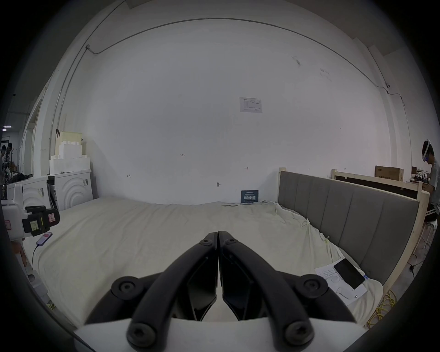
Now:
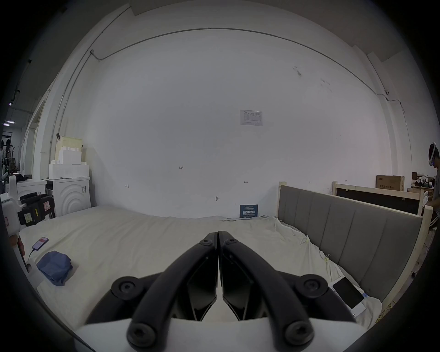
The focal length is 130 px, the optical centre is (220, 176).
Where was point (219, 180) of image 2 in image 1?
[219, 166]
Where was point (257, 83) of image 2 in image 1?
[256, 71]
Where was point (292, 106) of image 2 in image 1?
[291, 94]
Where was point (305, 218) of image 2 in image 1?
[304, 202]
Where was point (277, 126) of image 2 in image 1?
[276, 113]
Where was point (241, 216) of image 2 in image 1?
[242, 201]
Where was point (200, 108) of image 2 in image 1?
[200, 96]
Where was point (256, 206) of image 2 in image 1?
[256, 192]
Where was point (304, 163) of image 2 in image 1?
[303, 150]
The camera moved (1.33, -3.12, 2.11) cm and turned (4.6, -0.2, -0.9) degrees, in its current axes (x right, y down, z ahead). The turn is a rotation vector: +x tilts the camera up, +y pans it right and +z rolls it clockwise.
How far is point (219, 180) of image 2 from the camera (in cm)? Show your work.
Match in image 1: (219, 166)
Lens distortion: small
Without the rotation = (219, 166) rotated by (-4.6, 0.2, 0.9) degrees = (220, 176)
Parallax in y = 176 - 180 = -4 px, too small to triangulate
Depth ≈ 120.7 cm
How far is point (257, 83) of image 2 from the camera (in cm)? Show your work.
Match in image 1: (256, 71)
Lens distortion: too large to triangulate
Depth ≈ 117.2 cm
